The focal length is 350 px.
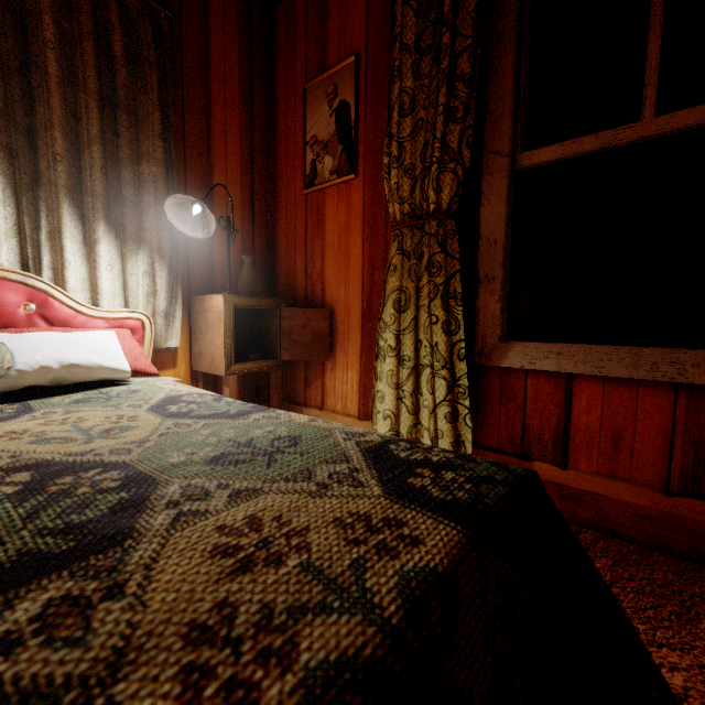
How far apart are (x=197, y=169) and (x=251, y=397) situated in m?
1.43

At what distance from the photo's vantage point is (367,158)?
1.90 meters

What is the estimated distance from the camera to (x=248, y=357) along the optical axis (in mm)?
2008

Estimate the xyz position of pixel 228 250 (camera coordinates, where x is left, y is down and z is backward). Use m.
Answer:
(0.70, -0.57, -1.98)

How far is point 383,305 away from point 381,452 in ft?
3.65

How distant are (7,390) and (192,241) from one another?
125 cm

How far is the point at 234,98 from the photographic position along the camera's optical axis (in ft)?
7.31

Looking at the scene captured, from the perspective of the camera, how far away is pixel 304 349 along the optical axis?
7.00 ft

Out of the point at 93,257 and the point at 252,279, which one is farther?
the point at 252,279

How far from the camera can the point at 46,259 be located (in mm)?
1515

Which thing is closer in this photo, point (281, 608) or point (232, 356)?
point (281, 608)

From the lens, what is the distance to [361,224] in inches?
76.8

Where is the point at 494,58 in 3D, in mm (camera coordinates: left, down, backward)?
(-573, -1189, -1428)

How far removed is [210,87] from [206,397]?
6.52 ft

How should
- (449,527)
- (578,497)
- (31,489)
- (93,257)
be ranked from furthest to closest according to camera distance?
(93,257) → (578,497) → (31,489) → (449,527)

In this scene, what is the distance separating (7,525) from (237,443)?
0.37 metres

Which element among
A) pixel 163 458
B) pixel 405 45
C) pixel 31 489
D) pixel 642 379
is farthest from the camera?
pixel 405 45

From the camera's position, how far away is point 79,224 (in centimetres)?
162

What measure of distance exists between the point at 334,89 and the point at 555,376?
1929mm

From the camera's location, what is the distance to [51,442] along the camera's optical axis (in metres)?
0.75

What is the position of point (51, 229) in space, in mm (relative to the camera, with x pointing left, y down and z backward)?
(1295, -528, -1515)

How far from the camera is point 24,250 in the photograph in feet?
4.84
